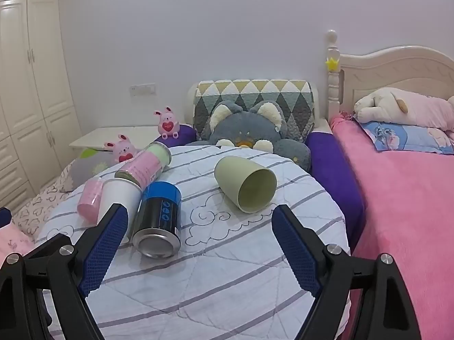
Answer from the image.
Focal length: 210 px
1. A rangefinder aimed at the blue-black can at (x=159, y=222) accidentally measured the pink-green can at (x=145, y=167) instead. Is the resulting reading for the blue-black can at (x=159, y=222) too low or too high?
Too high.
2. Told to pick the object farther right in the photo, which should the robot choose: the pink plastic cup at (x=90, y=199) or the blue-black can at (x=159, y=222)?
The blue-black can.
